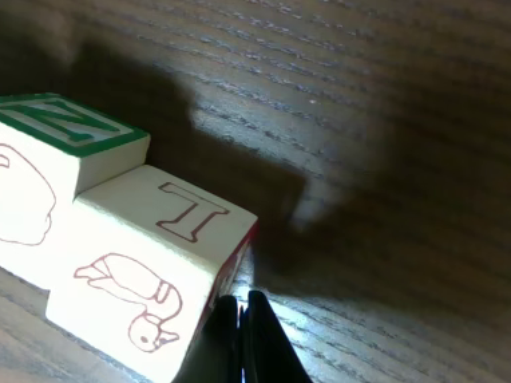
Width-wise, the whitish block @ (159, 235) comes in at 3.0 centimetres.
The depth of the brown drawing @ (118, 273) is 7.9 centimetres.
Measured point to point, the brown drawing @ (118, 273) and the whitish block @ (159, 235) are 1.1 centimetres apart.
